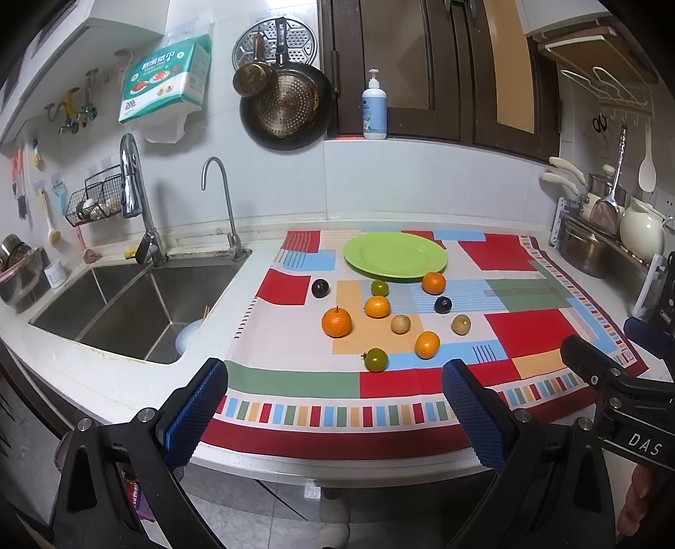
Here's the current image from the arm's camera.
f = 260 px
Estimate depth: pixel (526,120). Approximately 498 millimeters.
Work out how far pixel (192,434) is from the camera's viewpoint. About 70 millimeters.
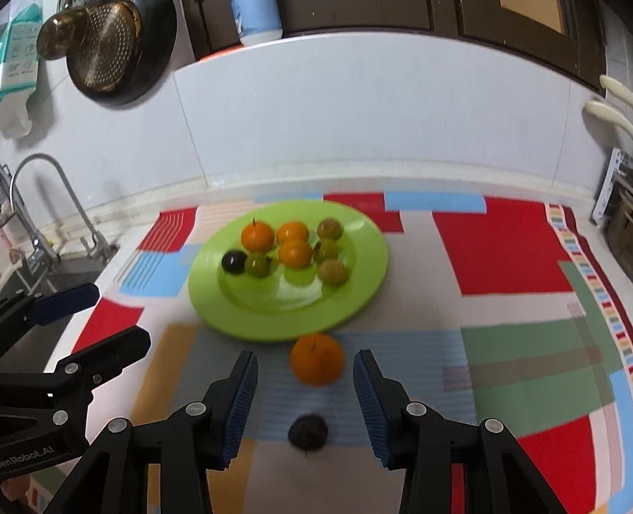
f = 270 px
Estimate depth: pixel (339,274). Approximately 255 millimeters.
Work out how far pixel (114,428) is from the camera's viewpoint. About 52 millimeters.
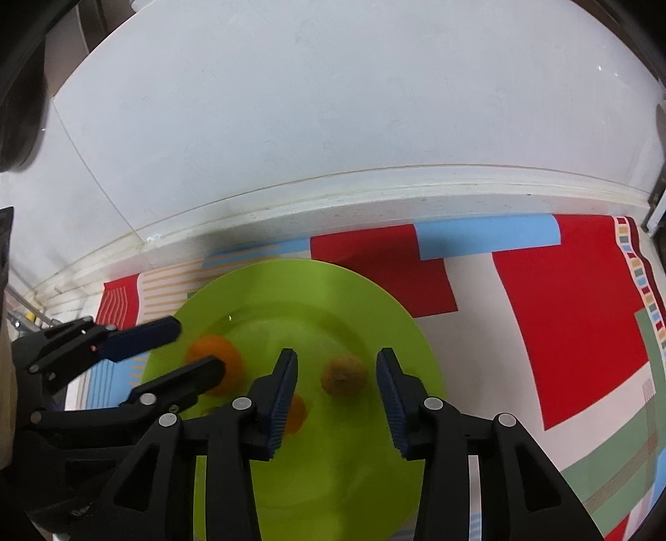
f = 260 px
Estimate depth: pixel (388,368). Approximately 101 millimeters.
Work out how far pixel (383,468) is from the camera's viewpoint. About 112 millimeters.
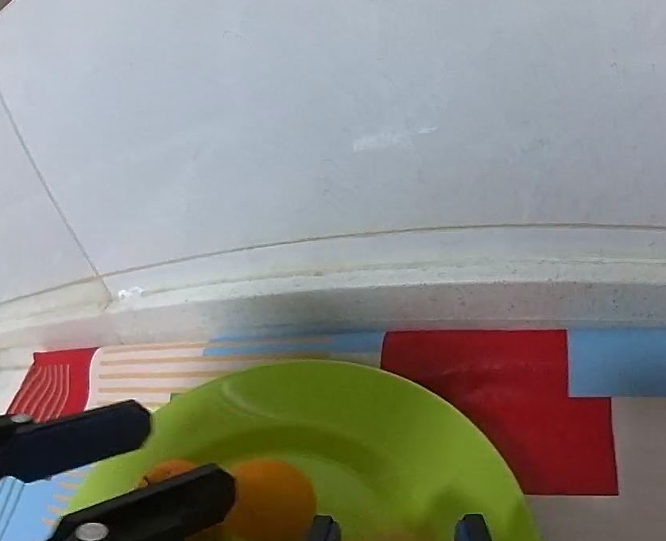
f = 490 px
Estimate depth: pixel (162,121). Approximately 217 millimeters.
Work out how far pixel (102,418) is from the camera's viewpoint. About 146 millimeters.
